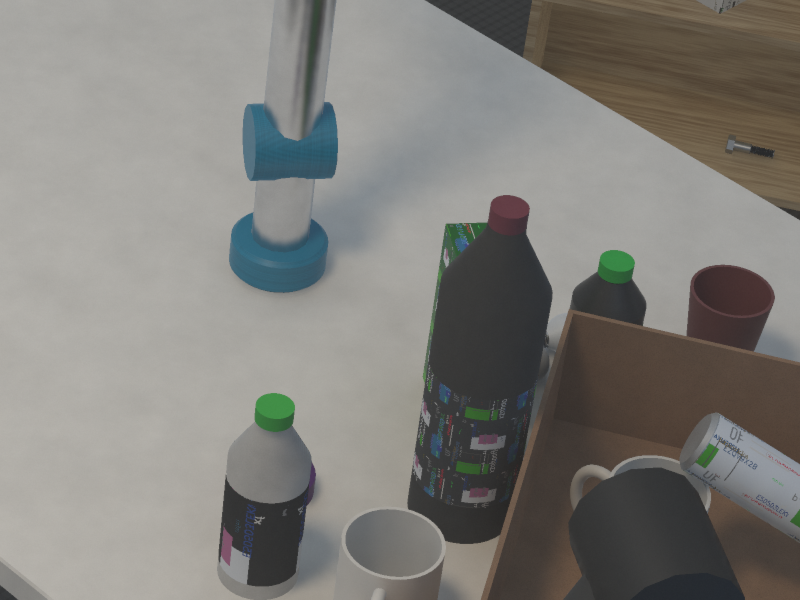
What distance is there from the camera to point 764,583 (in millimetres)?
2203

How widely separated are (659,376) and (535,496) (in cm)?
14.8

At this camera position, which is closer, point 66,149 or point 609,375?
point 609,375

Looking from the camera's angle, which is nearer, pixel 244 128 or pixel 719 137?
pixel 244 128

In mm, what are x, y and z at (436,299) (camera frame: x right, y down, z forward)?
(31, 0, 2303)

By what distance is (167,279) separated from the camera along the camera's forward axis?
243.4 cm

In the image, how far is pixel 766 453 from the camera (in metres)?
2.122

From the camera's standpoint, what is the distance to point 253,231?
95.87 inches

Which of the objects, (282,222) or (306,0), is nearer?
(306,0)

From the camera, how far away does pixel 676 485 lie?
1.752m

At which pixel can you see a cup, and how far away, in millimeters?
(729, 306), 2397 millimeters

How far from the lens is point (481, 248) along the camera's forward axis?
6.758 feet

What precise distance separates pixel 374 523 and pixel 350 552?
0.030m

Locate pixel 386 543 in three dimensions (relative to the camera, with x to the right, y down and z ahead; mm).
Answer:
(-11, 192, 2125)

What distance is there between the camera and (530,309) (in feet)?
6.786

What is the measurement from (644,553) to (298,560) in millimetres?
493

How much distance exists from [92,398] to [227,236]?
0.264 metres

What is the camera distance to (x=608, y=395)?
230.8 cm
